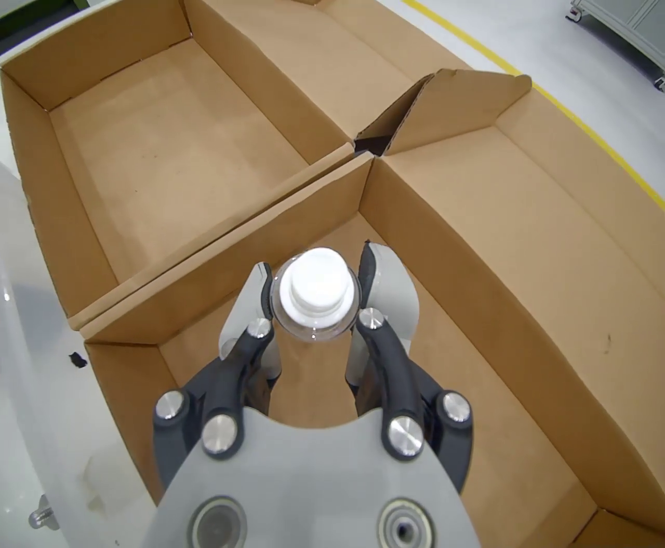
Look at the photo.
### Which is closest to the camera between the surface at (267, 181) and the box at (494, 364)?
box at (494, 364)

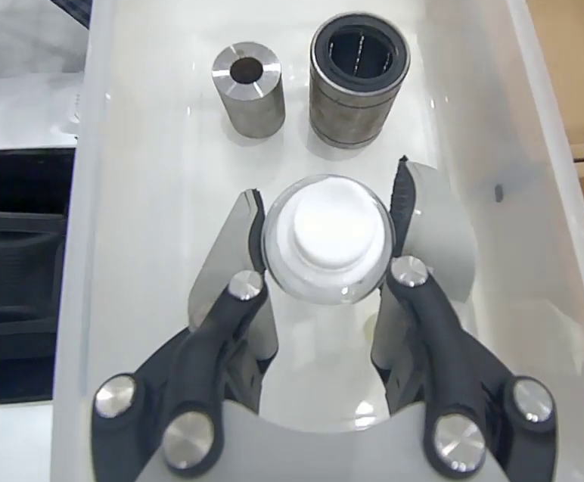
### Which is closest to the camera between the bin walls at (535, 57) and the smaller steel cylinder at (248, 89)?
bin walls

